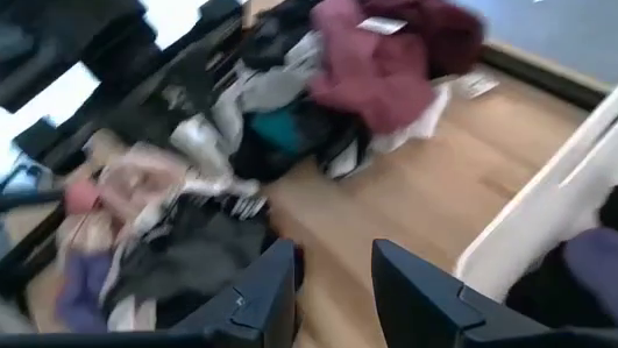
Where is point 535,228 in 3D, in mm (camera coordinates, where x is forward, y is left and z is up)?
(269, -163, -39)

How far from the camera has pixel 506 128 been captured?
45.8 cm

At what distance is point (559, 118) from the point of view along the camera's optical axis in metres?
0.443

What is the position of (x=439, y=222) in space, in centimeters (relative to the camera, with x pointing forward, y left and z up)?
(43.1, -14.9, -5.6)

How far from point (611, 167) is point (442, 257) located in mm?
176

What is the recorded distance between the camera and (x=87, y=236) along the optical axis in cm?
53.9

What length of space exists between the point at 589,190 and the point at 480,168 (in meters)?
0.126

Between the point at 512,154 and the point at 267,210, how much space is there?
31.1 centimetres

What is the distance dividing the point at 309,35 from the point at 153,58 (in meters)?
0.310

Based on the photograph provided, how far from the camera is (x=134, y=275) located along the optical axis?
47.1 cm

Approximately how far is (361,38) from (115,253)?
433mm

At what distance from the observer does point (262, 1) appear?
0.753 meters

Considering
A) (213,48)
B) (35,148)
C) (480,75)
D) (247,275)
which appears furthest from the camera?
(480,75)

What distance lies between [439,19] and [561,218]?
10.86 inches

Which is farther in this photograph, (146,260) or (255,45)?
(255,45)

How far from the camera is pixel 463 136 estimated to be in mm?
473

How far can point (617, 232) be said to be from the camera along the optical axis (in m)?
0.336

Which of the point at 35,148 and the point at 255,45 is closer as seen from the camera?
the point at 35,148

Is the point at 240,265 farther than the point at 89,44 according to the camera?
Yes

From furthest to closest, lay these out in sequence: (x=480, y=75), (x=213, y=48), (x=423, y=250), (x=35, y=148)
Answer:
1. (x=480, y=75)
2. (x=423, y=250)
3. (x=213, y=48)
4. (x=35, y=148)

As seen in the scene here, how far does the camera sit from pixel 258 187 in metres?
0.543

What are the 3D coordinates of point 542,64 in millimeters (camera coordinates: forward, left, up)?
(467, -287, 134)

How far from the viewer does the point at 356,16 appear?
505mm
